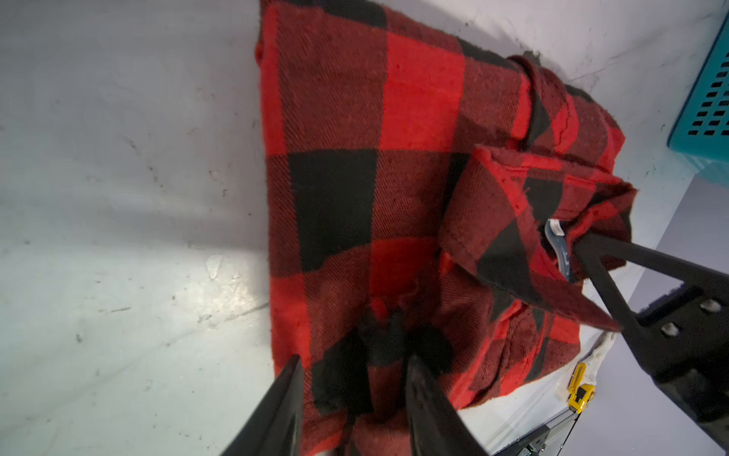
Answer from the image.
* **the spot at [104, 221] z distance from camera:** 93 mm.
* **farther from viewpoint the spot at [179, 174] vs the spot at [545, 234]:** The spot at [545, 234].
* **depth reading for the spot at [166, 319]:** 113 mm.
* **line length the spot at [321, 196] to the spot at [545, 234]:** 172 mm.
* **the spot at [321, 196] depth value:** 96 mm.
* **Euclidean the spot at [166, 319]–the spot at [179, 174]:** 61 mm.
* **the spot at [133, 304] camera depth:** 105 mm.
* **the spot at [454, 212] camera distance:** 111 mm.
